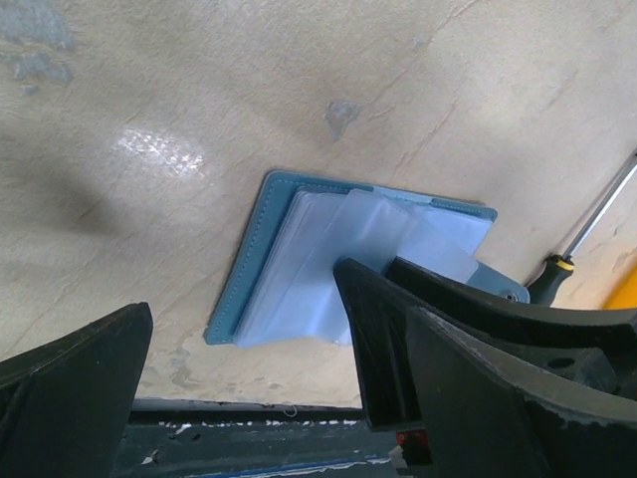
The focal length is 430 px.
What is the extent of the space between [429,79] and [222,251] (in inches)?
4.64

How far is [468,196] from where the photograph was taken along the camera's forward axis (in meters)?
0.255

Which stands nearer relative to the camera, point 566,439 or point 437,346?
point 566,439

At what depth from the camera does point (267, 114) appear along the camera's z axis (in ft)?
0.526

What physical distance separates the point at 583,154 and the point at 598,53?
0.247 ft

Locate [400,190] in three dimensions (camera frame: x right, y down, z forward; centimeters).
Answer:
(4.1, -2.4, 22.0)

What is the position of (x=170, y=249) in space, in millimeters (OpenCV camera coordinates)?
(-62, 4, 177)

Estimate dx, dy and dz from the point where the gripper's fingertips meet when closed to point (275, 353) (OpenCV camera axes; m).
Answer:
(-0.012, 0.044, 0.114)

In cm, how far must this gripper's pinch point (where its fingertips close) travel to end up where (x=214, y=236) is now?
5.4

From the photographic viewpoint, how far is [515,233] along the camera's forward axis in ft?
1.014

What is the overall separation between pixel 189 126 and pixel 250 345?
0.414 ft

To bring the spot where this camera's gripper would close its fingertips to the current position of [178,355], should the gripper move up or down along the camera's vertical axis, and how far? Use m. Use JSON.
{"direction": "down", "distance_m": 0.035}

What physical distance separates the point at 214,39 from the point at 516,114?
167 millimetres

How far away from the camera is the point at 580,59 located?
22.7 centimetres

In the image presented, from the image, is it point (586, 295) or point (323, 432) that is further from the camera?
point (586, 295)

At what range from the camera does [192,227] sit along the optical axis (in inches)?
6.90

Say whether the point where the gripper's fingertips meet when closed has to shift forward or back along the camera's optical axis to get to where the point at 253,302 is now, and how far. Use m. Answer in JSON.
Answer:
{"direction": "forward", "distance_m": 0.063}

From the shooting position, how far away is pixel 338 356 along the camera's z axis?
0.986 feet

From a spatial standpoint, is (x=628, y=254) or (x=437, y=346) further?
(x=628, y=254)

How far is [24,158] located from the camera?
0.129 metres

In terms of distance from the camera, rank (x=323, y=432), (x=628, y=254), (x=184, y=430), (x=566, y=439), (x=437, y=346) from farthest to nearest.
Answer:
(x=628, y=254)
(x=323, y=432)
(x=184, y=430)
(x=437, y=346)
(x=566, y=439)

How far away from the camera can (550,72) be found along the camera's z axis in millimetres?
222

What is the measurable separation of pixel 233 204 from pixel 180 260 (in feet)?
0.112

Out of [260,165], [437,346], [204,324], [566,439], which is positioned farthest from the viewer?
[204,324]

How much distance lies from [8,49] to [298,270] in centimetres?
14.0

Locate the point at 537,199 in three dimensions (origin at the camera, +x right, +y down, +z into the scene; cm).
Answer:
(14.8, -2.6, 29.5)

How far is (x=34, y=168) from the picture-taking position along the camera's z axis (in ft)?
0.433
